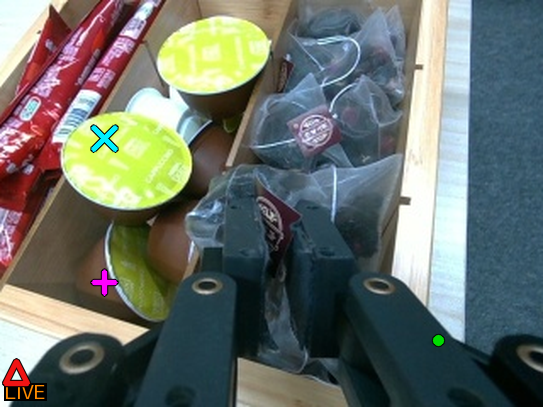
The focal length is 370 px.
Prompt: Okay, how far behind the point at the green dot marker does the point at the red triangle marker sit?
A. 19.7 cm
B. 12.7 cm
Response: B.

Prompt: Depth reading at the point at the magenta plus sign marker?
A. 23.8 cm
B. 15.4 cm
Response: B.

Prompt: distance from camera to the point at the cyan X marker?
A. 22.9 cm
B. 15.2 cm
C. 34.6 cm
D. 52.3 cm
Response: B.

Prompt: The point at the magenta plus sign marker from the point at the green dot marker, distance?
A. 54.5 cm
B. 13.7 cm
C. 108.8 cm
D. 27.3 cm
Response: B.

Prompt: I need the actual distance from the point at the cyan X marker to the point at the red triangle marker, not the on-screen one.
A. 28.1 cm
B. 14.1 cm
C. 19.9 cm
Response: B.

